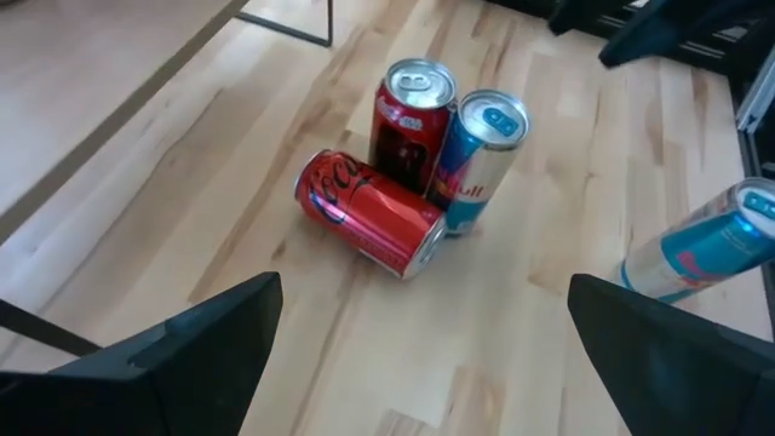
For the next grasp on the blue Red Bull can seen at 719,242, shift left or shift right? Use a full sentence. -> To line up with the blue Red Bull can seen at 719,242, the gripper must shift right.
How far ahead, along the approach direction, is the blue Red Bull can seen at 719,242 from the gripper fingers? Use a full sentence. -> The gripper's remaining advance to be level with the blue Red Bull can seen at 719,242 is 0.151 m.
